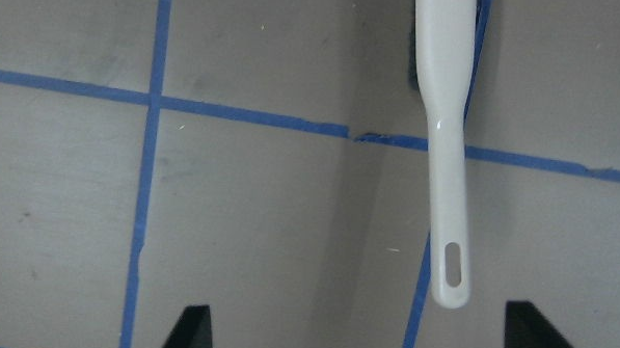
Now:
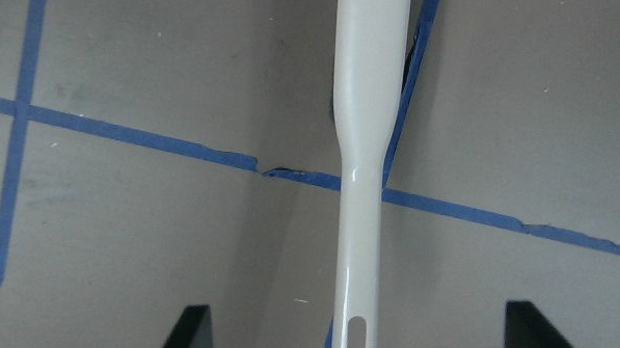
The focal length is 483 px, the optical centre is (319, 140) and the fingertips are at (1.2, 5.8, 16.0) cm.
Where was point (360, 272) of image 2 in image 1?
[452, 206]
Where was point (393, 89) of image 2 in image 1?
[467, 49]
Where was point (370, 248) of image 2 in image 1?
[460, 184]
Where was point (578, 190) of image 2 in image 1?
out of view
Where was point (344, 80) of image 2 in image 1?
[424, 45]
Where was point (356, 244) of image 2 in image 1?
[448, 181]
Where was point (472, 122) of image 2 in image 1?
[533, 80]
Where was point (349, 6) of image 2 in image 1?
out of view
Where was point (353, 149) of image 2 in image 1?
[436, 103]
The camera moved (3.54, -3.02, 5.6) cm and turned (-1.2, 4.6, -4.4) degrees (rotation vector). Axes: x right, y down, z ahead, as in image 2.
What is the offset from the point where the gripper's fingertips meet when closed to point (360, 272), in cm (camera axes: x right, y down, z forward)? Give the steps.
Same point in image 1: (452, 206)
Lens distortion: small
Corrected for the turn = (452, 206) rotated by (1.2, -4.6, 4.4) degrees = (406, 203)
Disparity in y = 203 − 272 = -69 px
Pixels from centre = 203 − 140 = 63 px
Depth = (focal length × move down − pixels from centre × move ahead) / disparity = (483 × (-3.02) − 63 × 5.6) / (-69) = (-1458.66 − 352.8) / (-69) = -1811.46 / (-69) = 26.3 cm
Right of the camera = (x − centre x) × depth / focal length = (360 − 319) × 26.3 / 483 = 2.2 cm
Down from the camera = (y − centre y) × depth / focal length = (272 − 140) × 26.3 / 483 = 7.2 cm
Offset = (right, down, depth) − fingertips = (2.2, 7.2, 26.3) − (1.2, 5.8, 16.0) = (1.0, 1.4, 10.3) cm
Would closing now pinch that exact spot? no
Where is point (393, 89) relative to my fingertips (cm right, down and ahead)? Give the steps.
Same point in image 1: (467, 49)
Lens distortion: small
Corrected for the turn = (467, 49) rotated by (1.2, -4.6, 4.4) degrees = (433, 51)
Disparity in x = 433 − 393 = 40 px
Pixels from centre = 433 − 319 = 114 px
Depth = (focal length × move right − pixels from centre × move ahead) / disparity = (483 × 3.54 − 114 × 5.6) / 40 = (1709.82 − 638.4) / 40 = 1071.42 / 40 = 26.8 cm
Right of the camera = (x − centre x) × depth / focal length = (393 − 319) × 26.8 / 483 = 4.1 cm
Down from the camera = (y − centre y) × depth / focal length = (89 − 140) × 26.8 / 483 = -2.8 cm
Offset = (right, down, depth) − fingertips = (4.1, -2.8, 26.8) − (1.2, 5.8, 16.0) = (2.9, -8.6, 10.8) cm
Would closing now pinch that exact spot? no
